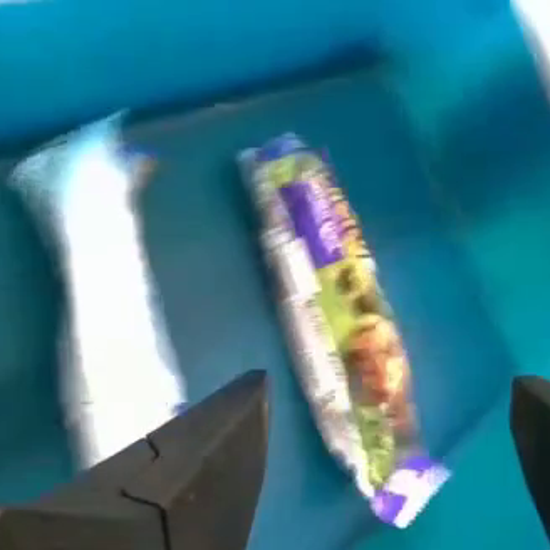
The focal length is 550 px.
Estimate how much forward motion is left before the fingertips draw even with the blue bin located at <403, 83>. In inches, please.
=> 6.9 in
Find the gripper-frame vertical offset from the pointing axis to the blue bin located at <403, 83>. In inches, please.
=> 2.7 in up
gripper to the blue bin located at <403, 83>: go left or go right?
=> Right
